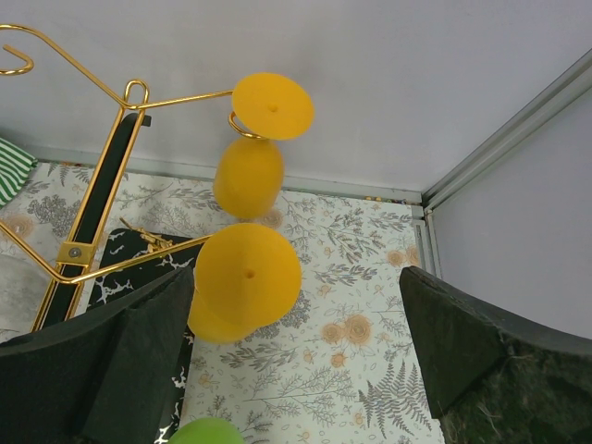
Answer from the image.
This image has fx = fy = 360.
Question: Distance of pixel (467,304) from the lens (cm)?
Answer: About 9.7 cm.

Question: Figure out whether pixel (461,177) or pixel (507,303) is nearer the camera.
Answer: Pixel (507,303).

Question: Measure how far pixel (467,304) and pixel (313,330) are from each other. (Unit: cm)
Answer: About 45.9 cm.

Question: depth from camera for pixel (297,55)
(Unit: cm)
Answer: About 40.6 cm.

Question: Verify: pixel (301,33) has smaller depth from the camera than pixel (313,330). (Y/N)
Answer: Y.

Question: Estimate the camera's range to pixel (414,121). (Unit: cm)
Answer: About 51.3 cm.

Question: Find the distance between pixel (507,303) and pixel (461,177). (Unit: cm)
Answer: About 22.0 cm.

